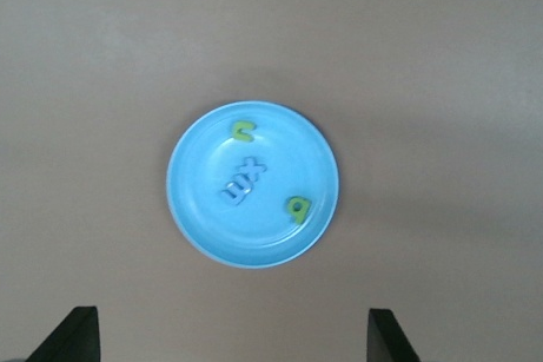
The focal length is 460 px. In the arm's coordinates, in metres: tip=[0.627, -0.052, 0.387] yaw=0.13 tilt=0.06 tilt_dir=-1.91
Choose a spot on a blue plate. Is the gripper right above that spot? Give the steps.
Blue plate: pixel (253, 175)
Going straight down, the gripper lands at: (261, 169)
Error right in the image ≈ -0.010 m
Error up in the image ≈ -0.006 m
Image right, in the arm's axes = (cos(yaw), sin(yaw)) = (cos(0.13), sin(0.13)) = (0.992, 0.130)
Image up, in the arm's axes = (-sin(yaw), cos(yaw)) = (-0.130, 0.992)
Move = error right · image right + error up · image up = -0.010 · (0.992, 0.130) + (-0.006) · (-0.130, 0.992) = (-0.009, -0.007) m
Goal = tip + move = (0.627, -0.052) + (-0.009, -0.007) = (0.618, -0.059) m
Length of the move = √((-0.009)² + (-0.007)²) = 0.011 m
Lined up (within 0.02 m)? 0.011 < 0.02, so yes
